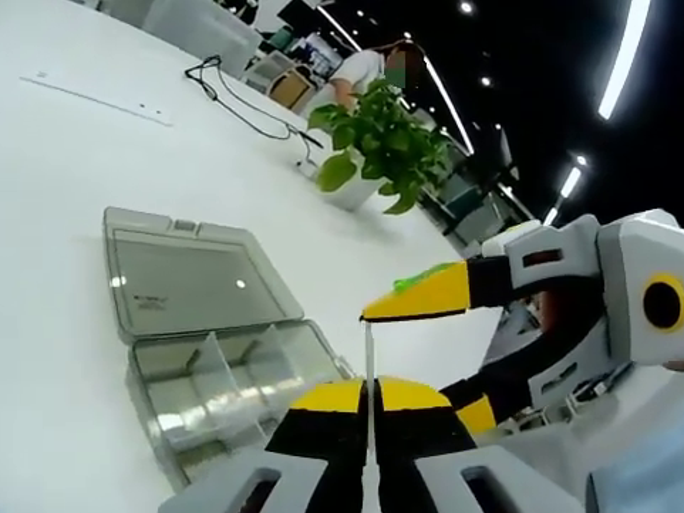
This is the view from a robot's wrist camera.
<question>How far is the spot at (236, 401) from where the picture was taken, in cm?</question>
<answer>15.7 cm</answer>
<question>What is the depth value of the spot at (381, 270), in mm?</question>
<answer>601 mm</answer>
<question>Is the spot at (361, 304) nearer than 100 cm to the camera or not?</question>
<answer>yes</answer>
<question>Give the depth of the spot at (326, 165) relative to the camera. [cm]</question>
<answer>61.4 cm</answer>
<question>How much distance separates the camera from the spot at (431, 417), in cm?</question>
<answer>7.4 cm</answer>
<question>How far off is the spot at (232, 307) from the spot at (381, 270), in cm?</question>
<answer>41.1 cm</answer>
